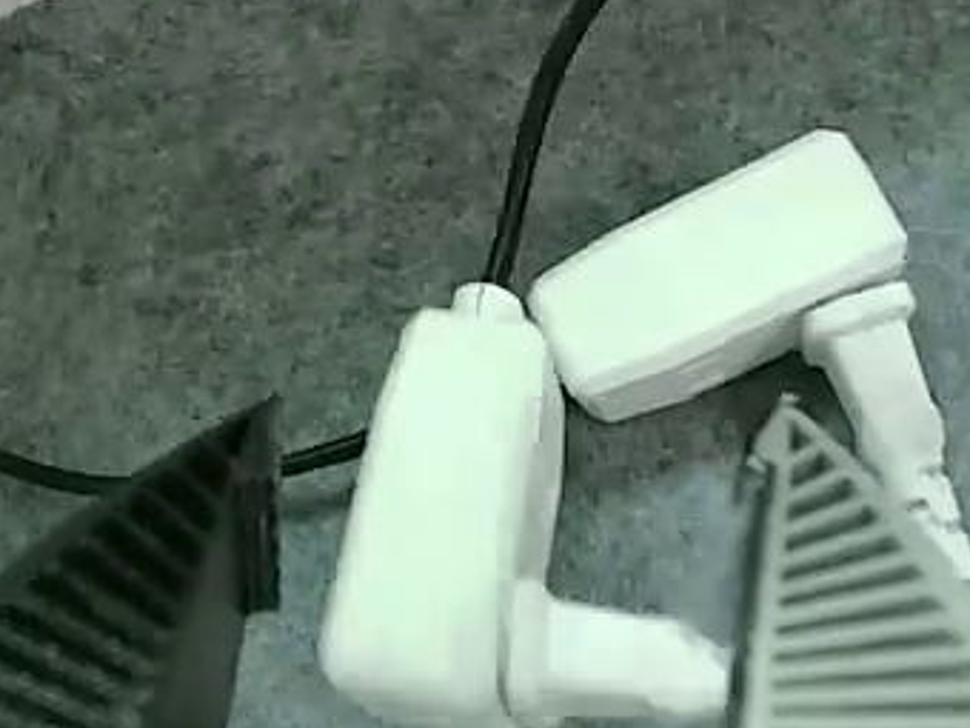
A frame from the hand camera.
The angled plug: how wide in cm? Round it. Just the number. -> 3
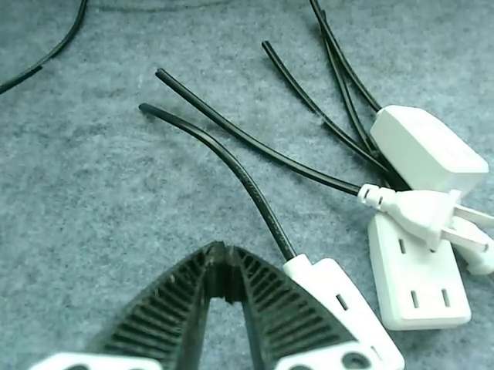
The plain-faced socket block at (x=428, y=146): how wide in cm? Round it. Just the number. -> 3
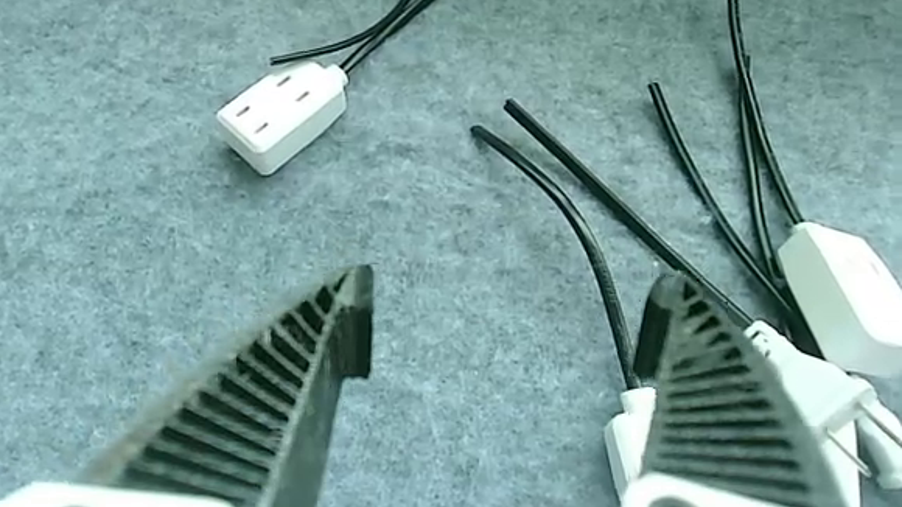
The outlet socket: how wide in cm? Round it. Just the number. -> 3
